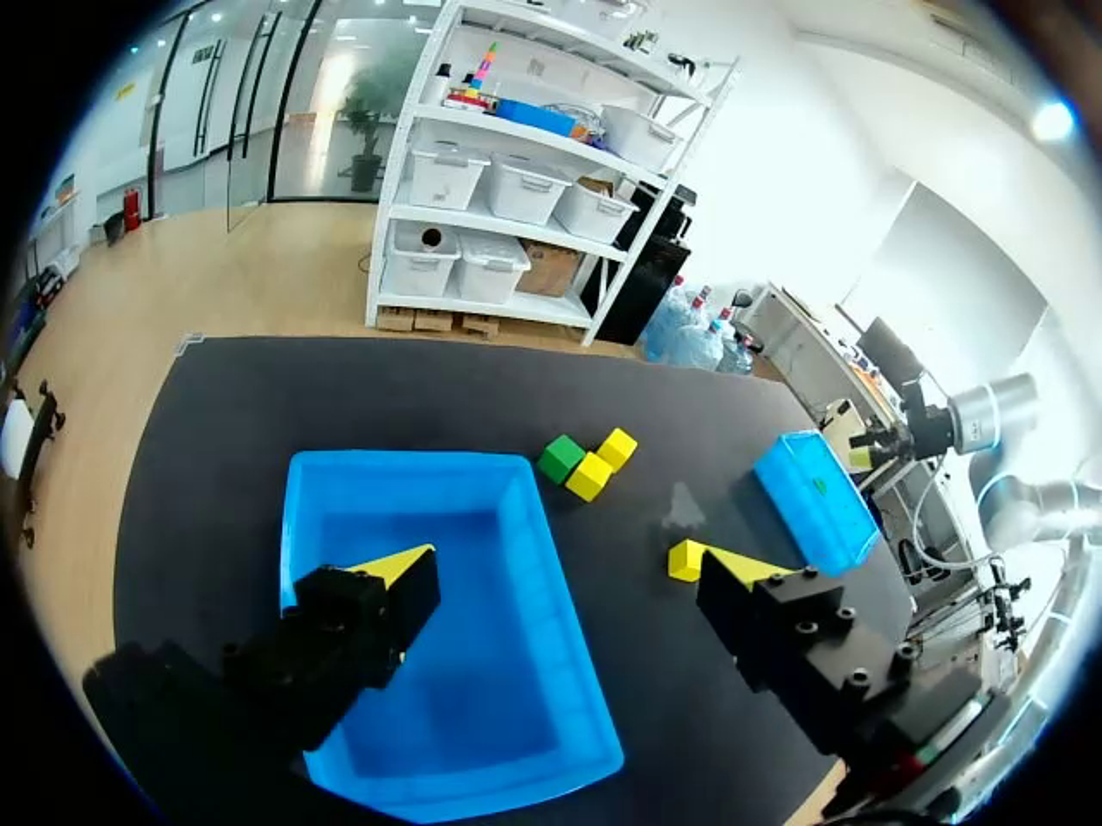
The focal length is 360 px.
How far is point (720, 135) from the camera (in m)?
1.632
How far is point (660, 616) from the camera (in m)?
0.289
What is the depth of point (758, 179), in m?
1.899
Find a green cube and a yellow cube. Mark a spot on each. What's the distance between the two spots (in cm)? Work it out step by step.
Green cube: pixel (560, 456), depth ≈ 33.6 cm
Yellow cube: pixel (591, 474), depth ≈ 33.5 cm
Gap across the image ≈ 3.3 cm
Depth gap = 33.6 − 33.5 = 0.1 cm
Straight-line distance = √(gap across the image² + depth gap²) = √(3.3² + 0.1²) = 3.3 cm
